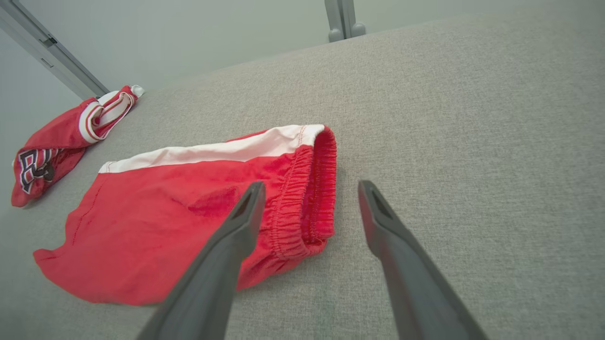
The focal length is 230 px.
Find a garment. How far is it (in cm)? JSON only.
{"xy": [49, 156], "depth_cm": 34.3}
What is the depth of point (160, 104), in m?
0.41
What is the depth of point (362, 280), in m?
0.16
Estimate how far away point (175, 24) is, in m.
0.73
